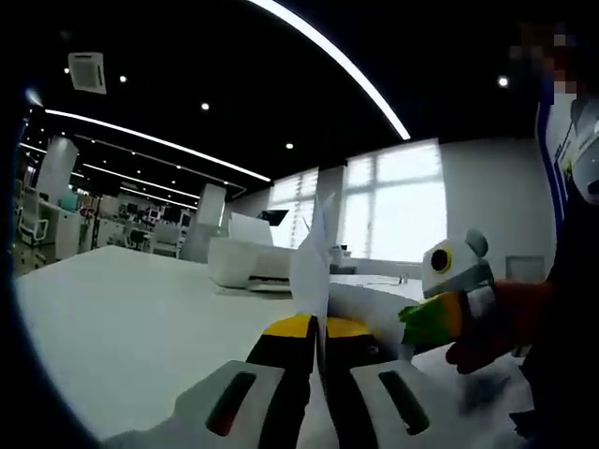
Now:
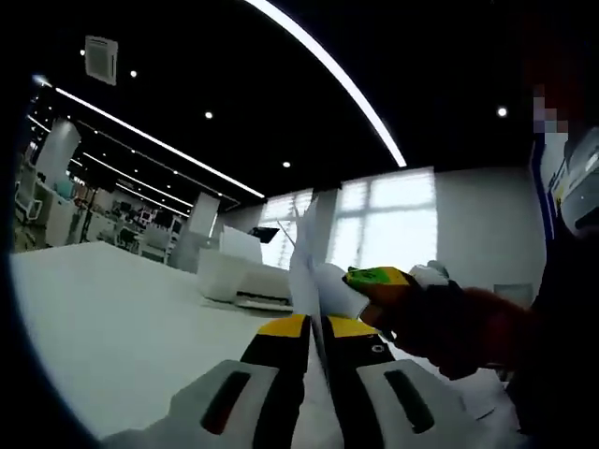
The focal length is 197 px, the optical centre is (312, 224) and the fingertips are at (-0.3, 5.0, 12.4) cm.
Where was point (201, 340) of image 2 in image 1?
[214, 329]
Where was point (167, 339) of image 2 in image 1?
[179, 332]
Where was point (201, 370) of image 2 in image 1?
[208, 371]
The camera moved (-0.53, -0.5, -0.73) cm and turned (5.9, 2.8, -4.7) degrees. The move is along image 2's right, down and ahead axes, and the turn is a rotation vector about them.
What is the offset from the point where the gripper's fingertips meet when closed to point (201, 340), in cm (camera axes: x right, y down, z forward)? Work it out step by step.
In image 1: (214, 329)
Lens distortion: too large to triangulate
Depth by eye ~ 22.2 cm
Right of the camera ~ -16.6 cm
Down from the camera ~ 17.3 cm
Offset = (right, down, depth) - fingertips = (-16.6, 17.3, 22.2) - (-0.3, 5.0, 12.4) = (-16.3, 12.3, 9.8) cm
Between the fingers? no
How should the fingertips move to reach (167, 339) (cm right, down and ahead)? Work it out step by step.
In image 1: (179, 332)
Lens distortion: too large to triangulate
Depth by eye ~ 17.4 cm
Right of the camera ~ -19.5 cm
Down from the camera ~ 15.3 cm
Offset = (right, down, depth) - fingertips = (-19.5, 15.3, 17.4) - (-0.3, 5.0, 12.4) = (-19.2, 10.3, 5.0) cm
Between the fingers? no
